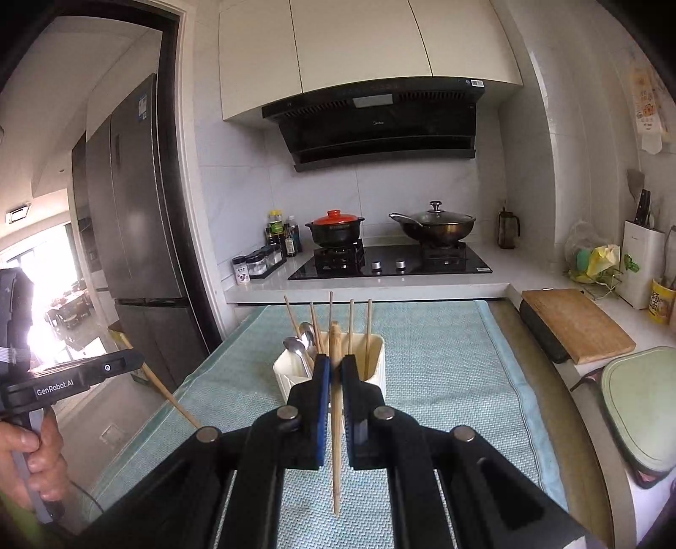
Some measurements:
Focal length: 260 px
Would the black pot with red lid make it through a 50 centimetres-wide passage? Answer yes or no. yes
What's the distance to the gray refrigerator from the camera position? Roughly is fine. approx. 103 centimetres
